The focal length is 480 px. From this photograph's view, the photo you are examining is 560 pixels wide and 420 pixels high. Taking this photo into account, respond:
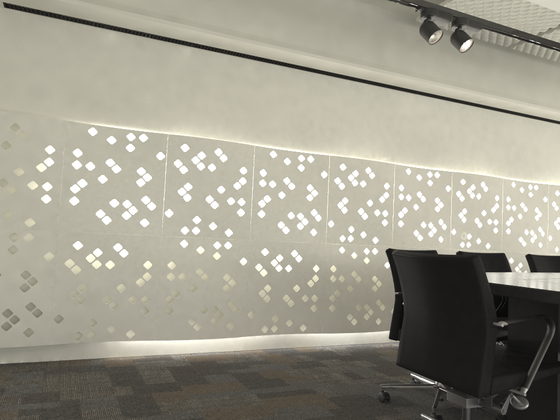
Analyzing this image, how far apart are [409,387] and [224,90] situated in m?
2.19

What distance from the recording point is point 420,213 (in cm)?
392

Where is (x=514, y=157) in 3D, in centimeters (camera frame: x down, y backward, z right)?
(-48, -448, 216)

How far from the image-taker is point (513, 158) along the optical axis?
4.47 m

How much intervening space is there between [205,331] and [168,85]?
1623 mm

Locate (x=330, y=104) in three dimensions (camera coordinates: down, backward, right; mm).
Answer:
(-798, -3674, 379)

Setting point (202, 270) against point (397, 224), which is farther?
point (397, 224)

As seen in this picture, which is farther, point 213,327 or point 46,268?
point 213,327

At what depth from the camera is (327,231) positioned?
3561 millimetres

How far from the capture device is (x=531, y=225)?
14.6ft

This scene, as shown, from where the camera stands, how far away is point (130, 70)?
3.07 m

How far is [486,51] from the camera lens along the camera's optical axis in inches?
172

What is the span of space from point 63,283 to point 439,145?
3.07m

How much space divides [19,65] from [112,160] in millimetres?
733

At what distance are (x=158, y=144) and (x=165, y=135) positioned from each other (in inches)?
3.0

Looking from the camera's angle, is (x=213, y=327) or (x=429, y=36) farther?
(x=213, y=327)

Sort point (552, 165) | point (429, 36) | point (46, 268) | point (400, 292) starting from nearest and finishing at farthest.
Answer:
point (400, 292) < point (429, 36) < point (46, 268) < point (552, 165)

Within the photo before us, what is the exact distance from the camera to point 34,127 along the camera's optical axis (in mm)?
2766

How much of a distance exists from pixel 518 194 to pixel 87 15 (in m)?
3.79

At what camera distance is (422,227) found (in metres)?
3.91

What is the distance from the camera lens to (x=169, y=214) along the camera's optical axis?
314cm

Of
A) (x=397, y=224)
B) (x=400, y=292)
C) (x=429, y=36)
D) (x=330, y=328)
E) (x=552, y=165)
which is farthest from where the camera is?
(x=552, y=165)

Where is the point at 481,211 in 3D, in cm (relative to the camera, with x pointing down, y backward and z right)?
(2, -420, 175)
